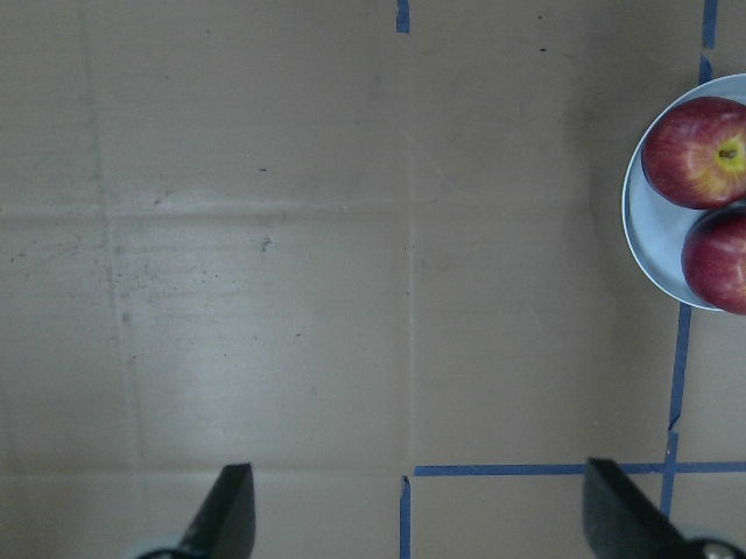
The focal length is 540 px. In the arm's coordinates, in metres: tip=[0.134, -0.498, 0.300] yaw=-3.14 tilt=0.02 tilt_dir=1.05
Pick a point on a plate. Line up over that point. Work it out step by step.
Plate: pixel (656, 224)
Going straight down, the gripper lands at: (396, 305)
Offset right in the image: about 0.211 m
Offset up in the image: about 0.065 m
Image right, in the arm's axes = (cos(yaw), sin(yaw)) = (cos(-3.14), sin(-3.14)) = (-1.000, -0.002)
Image up, in the arm's axes = (-sin(yaw), cos(yaw)) = (0.002, -1.000)
Move = offset right * image right + offset up * image up = 0.211 * (-1.000, -0.002) + 0.065 * (0.002, -1.000) = (-0.211, -0.065) m
Target = tip + move = (0.134, -0.498) + (-0.211, -0.065) = (-0.077, -0.563) m
Distance to move = sqrt((-0.211)^2 + (-0.065)^2) = 0.221 m
Lined up to begin with (within 0.02 m)? 0.221 >= 0.02, so no
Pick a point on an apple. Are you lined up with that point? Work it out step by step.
Apple: pixel (695, 146)
Going straight down, the gripper lands at: (396, 305)
Offset right in the image: about 0.203 m
Offset up in the image: about 0.119 m
Image right, in the arm's axes = (cos(yaw), sin(yaw)) = (cos(-3.14), sin(-3.14)) = (-1.000, -0.002)
Image up, in the arm's axes = (-sin(yaw), cos(yaw)) = (0.002, -1.000)
Move = offset right * image right + offset up * image up = 0.203 * (-1.000, -0.002) + 0.119 * (0.002, -1.000) = (-0.203, -0.119) m
Target = tip + move = (0.134, -0.498) + (-0.203, -0.119) = (-0.069, -0.617) m
Distance to move = sqrt((-0.203)^2 + (-0.119)^2) = 0.235 m
Lined up (within 0.02 m)? 0.235 >= 0.02, so no
